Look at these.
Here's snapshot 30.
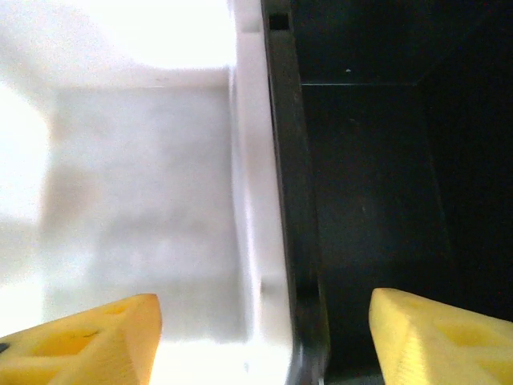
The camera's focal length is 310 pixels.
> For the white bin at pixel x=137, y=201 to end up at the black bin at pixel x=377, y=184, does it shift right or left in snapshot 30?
right
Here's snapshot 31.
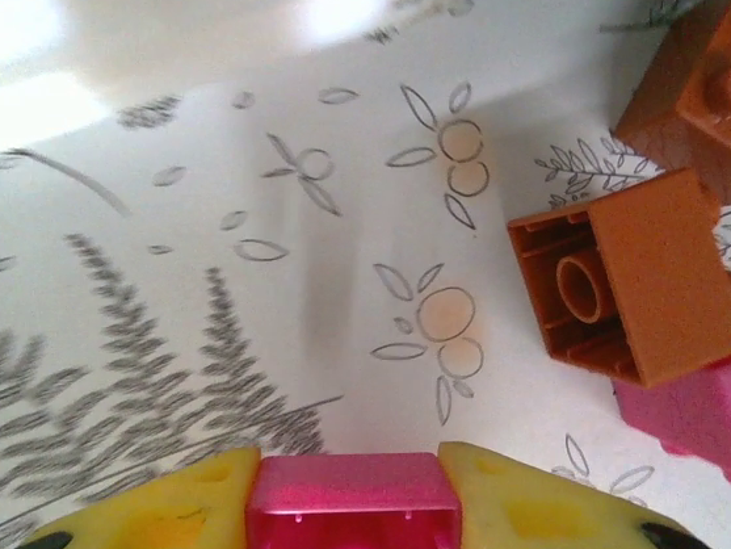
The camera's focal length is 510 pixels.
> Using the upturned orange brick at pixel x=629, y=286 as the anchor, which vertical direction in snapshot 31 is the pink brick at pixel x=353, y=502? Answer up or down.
down
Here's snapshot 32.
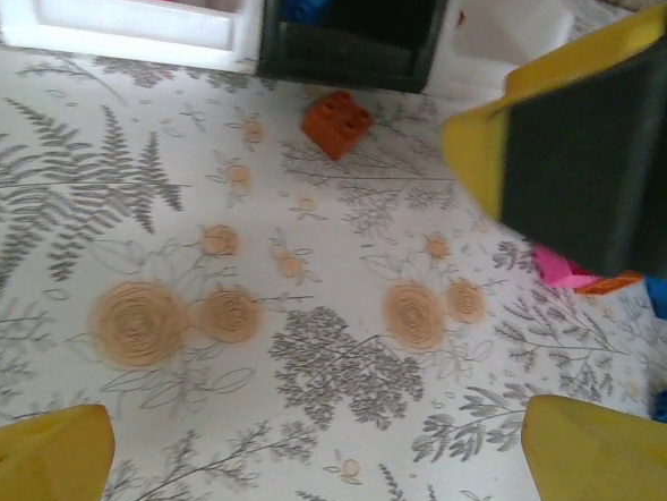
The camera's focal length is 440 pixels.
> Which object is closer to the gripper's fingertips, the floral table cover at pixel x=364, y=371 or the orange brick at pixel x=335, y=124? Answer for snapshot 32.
floral table cover
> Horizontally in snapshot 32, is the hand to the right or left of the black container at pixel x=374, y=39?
left
